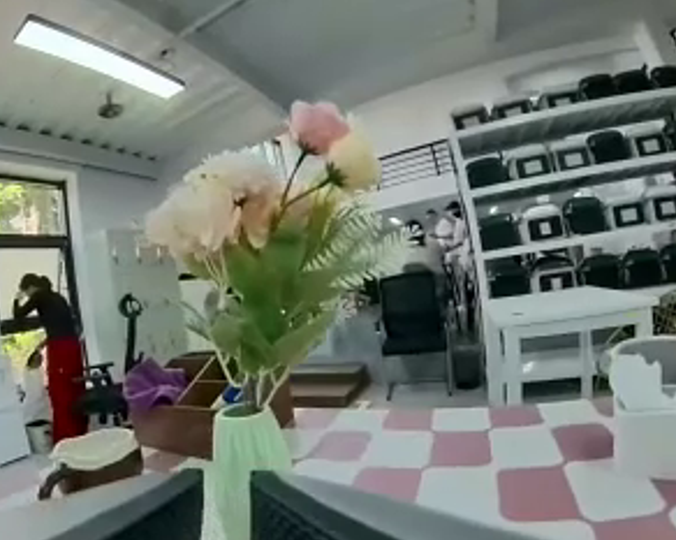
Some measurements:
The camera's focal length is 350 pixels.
How far into the scene is the spot at pixel <84, 200>, counting from the camera? No need to be exact.
Answer:
10 feet
How far into the scene is the spot at pixel <216, 28>, counting from the camera? No need to be exact.
Answer:
7 feet
How far into the scene is the spot at pixel <202, 75>, counting from the camera? No need to be exact.
Answer:
9 feet
How far into the scene is the spot at pixel <202, 112>, counting from the camera? No need to be exact.
Answer:
11 feet
